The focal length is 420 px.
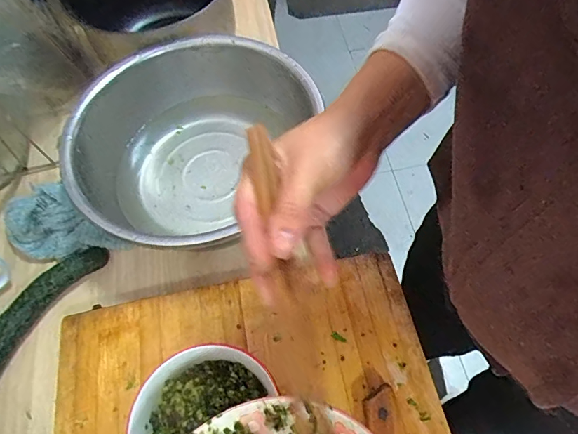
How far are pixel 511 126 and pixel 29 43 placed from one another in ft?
1.970

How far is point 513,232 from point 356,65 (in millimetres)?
1672

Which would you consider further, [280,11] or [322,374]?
[280,11]

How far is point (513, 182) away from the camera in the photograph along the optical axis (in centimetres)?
17.0

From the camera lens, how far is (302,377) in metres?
0.411

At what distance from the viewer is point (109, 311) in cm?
45.8

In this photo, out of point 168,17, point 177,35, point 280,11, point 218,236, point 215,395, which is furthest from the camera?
point 280,11

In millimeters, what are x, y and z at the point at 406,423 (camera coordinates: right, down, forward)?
(107, 188, 385)

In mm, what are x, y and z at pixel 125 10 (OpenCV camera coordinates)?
(-254, -319, 655)

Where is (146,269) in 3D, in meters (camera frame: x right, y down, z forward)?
(-0.167, 0.061, 0.496)

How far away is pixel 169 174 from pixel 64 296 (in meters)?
0.186

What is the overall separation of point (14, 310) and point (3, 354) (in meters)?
0.046

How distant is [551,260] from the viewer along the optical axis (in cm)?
15.1

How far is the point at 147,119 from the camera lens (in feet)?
1.847

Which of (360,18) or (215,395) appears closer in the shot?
(215,395)

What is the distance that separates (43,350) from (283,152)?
0.377 meters

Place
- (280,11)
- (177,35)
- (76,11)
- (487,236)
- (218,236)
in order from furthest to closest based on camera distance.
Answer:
1. (280,11)
2. (76,11)
3. (177,35)
4. (218,236)
5. (487,236)

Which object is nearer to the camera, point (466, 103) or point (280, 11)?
point (466, 103)

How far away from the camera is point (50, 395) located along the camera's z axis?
0.440 metres

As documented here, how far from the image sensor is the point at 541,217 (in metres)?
0.156

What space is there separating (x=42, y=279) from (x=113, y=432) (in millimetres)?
183

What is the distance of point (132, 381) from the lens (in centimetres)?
41.9

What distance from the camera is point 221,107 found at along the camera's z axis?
0.581 m
